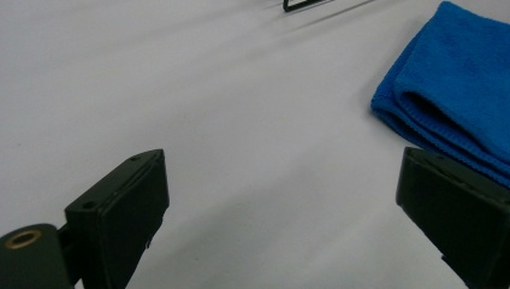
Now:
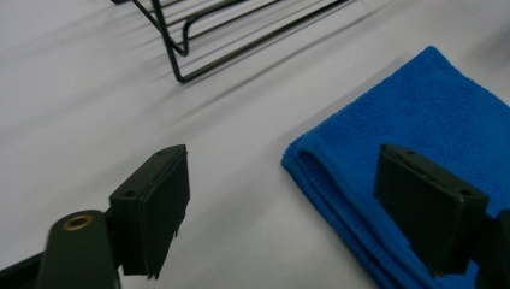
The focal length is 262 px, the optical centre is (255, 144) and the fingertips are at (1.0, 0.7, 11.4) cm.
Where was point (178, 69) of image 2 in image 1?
[286, 1]
